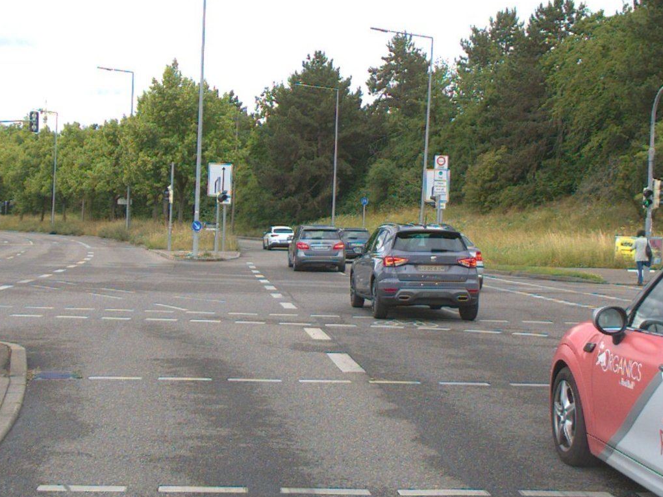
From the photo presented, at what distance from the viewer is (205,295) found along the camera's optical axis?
73.6 ft

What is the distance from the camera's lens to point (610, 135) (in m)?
61.1

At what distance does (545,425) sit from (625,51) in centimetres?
5583

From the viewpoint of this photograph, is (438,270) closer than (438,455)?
No

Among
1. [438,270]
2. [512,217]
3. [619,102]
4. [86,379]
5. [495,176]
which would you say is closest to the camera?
[86,379]

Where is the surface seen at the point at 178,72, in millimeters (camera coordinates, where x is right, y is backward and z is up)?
(-9238, -62731, 10118)

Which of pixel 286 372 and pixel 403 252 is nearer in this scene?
pixel 286 372

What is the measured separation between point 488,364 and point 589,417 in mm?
5193

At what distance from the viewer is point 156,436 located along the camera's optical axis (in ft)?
24.0

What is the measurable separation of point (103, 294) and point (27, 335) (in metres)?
8.68

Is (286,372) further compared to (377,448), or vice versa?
(286,372)

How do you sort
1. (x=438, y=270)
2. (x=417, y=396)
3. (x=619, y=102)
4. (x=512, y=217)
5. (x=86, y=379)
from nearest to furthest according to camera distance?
(x=417, y=396) < (x=86, y=379) < (x=438, y=270) < (x=619, y=102) < (x=512, y=217)

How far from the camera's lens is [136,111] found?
233 feet

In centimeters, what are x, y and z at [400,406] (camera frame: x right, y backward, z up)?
(57, -892, -126)

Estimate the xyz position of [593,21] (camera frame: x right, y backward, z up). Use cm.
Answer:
(1704, -6963, 1412)

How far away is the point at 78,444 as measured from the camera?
7.05 m

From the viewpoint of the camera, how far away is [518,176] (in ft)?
240

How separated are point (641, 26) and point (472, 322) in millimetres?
45425

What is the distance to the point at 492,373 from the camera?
11.1 meters

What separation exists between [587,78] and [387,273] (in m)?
47.9

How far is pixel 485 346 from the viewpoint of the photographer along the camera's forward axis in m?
13.6

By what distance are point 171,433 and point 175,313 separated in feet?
32.1

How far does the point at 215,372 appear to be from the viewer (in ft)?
34.7
